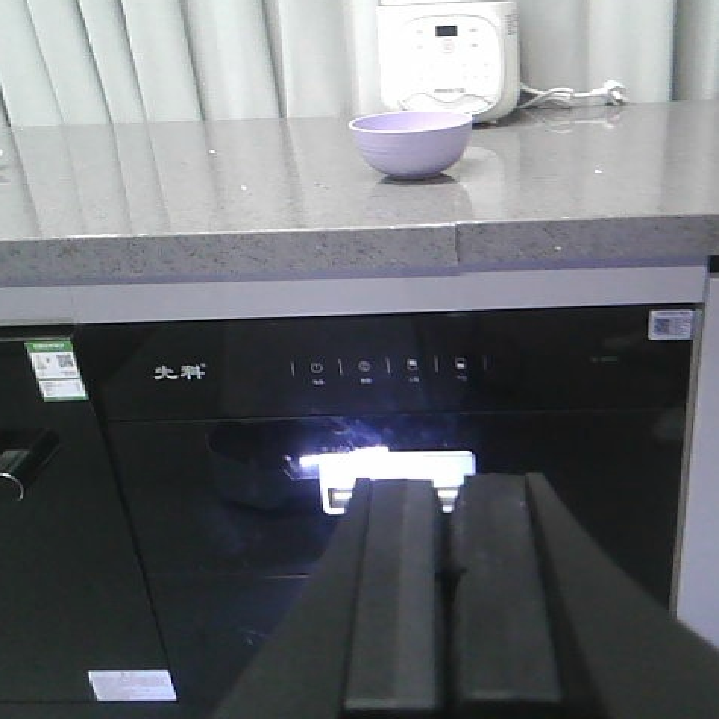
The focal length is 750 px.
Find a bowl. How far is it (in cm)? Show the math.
Position in the image: (408, 146)
Endpoints: (357, 144), (466, 144)
Size in pixels = 466 - 357 = 109 px
Real size: about 11.5 cm
Depth = focal length * real size / size in pixels = 750 * 11.5 / 109 = 79.1 cm
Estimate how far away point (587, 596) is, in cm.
8.2
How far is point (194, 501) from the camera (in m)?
0.81
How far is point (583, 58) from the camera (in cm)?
122.1
